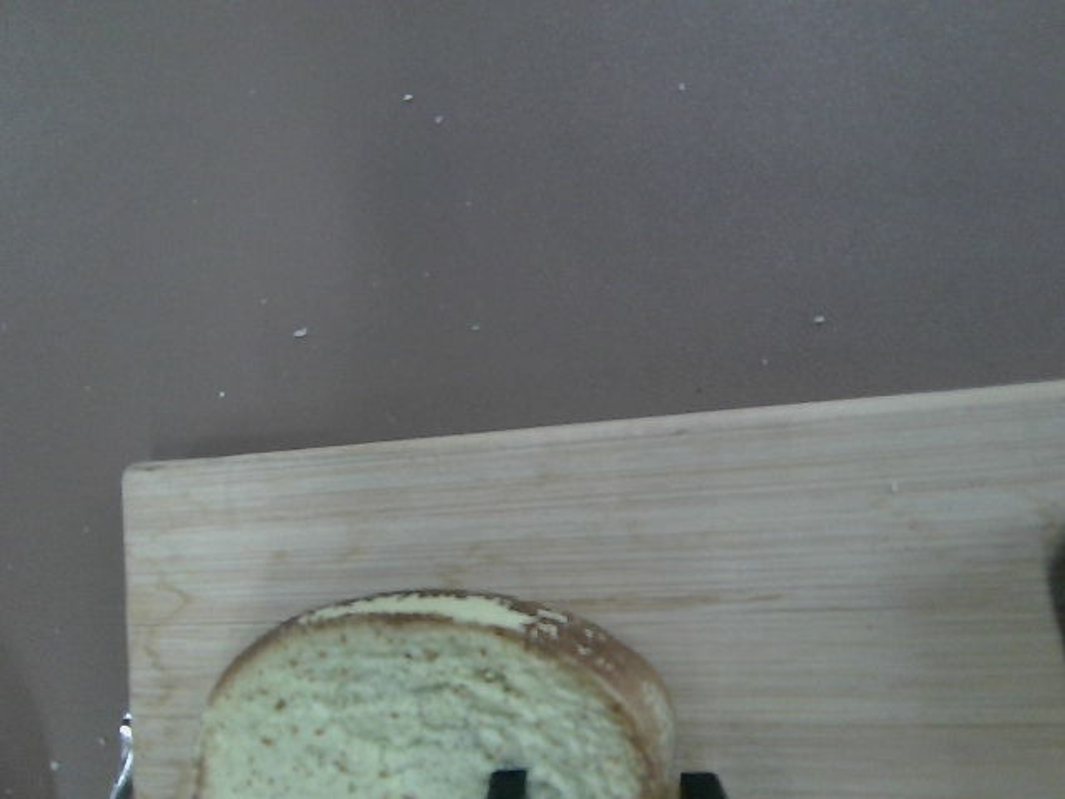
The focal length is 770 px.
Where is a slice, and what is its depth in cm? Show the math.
Pixel: (418, 701)
Edge pixels: (210, 694), (666, 694)
Apparent size = 666 - 210 = 456 px
Real size ~ 9.8 cm
Distance from the camera = focal length * real size / apparent size = 770 * 9.8 / 456 = 16.5 cm
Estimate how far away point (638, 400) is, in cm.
18.5
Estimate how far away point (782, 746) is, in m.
0.15
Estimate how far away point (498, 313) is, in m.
0.20
